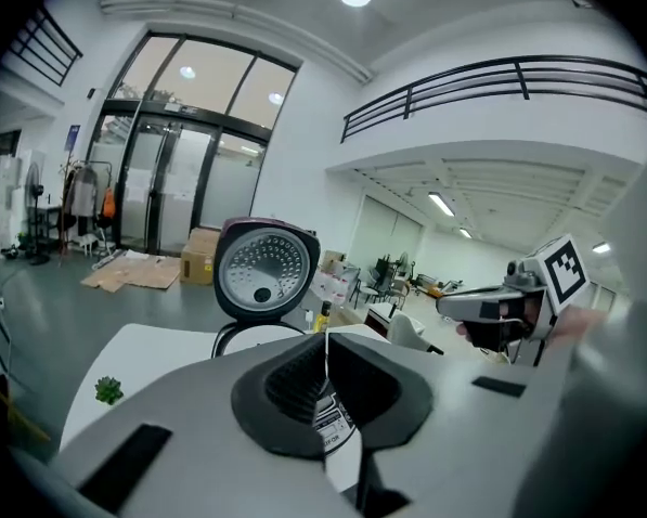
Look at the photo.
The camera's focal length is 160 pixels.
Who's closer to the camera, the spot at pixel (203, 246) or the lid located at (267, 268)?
The lid located at (267, 268)

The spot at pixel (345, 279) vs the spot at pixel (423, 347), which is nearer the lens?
The spot at pixel (423, 347)

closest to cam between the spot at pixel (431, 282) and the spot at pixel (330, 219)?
The spot at pixel (330, 219)

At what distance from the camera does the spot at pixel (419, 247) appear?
18 feet

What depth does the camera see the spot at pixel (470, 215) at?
10 feet

